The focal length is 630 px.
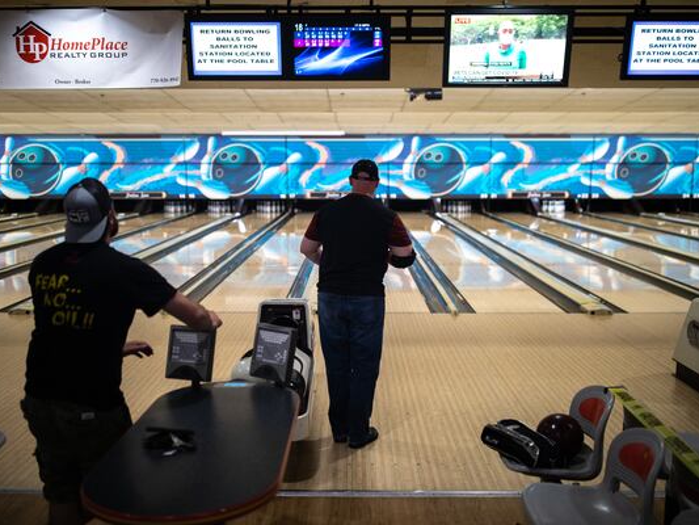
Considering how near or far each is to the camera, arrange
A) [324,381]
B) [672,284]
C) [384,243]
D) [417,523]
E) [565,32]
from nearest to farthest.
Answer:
[417,523] → [384,243] → [324,381] → [565,32] → [672,284]

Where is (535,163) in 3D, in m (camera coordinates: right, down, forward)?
(4.28, -2.28, 14.49)

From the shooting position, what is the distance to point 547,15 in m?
4.53

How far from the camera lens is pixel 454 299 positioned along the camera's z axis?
6.00 m

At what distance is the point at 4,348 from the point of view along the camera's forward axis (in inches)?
171

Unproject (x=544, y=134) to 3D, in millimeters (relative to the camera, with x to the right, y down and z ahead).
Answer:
(4354, -2850, 14056)

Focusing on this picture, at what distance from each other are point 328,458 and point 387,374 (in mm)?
1147

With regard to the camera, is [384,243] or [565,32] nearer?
[384,243]

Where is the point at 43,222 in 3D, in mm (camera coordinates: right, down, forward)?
(-6109, -800, 12534)

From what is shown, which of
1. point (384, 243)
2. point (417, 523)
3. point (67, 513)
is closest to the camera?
point (67, 513)

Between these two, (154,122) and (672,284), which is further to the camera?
(154,122)

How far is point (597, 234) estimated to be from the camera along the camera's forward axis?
10.7 metres

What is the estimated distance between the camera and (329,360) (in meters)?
2.84

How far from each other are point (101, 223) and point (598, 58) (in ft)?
18.0

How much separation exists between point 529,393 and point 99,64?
3713mm

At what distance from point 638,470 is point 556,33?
3612 mm

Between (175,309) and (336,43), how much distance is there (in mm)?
3262

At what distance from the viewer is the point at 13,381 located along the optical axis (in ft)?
12.2

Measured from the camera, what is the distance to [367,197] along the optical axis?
9.16ft

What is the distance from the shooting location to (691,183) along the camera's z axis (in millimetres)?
14394

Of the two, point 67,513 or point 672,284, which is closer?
point 67,513

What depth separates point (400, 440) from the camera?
2986mm

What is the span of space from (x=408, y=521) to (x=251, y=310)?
3.46 m
